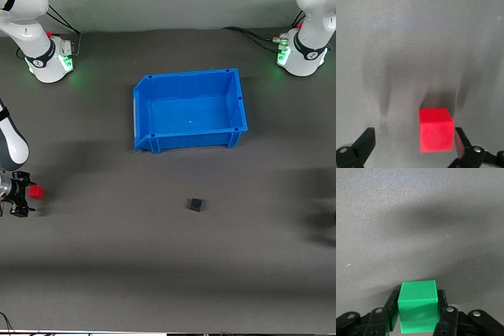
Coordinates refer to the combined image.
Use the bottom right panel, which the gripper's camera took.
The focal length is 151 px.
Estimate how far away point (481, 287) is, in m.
0.162
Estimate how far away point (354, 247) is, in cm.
14.7
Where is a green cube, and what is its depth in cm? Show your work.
Location: (418, 306)
Endpoints: (398, 308), (438, 305)
Size in pixels = sqrt((438 - 398)^2 + (308 - 305)^2) = 40 px
Physical size: about 3.5 cm
Distance = focal length * physical size / size in pixels = 151 * 3.5 / 40 = 13.2 cm
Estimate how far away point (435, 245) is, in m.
0.149
